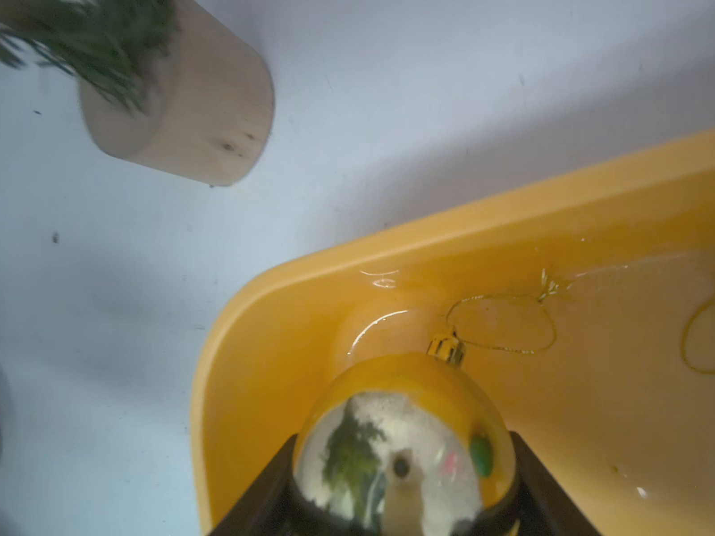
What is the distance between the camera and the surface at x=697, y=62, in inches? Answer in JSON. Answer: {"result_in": 3.5}
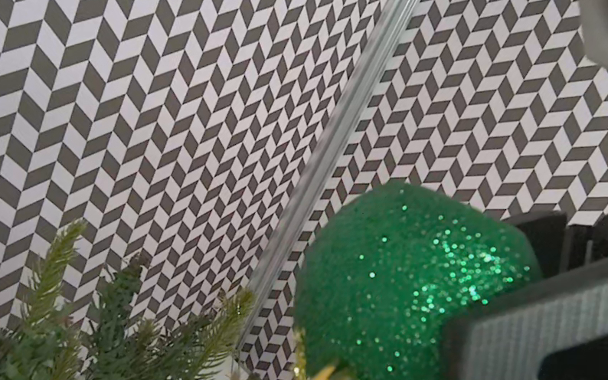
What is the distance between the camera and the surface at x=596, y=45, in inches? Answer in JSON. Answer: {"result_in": 6.2}
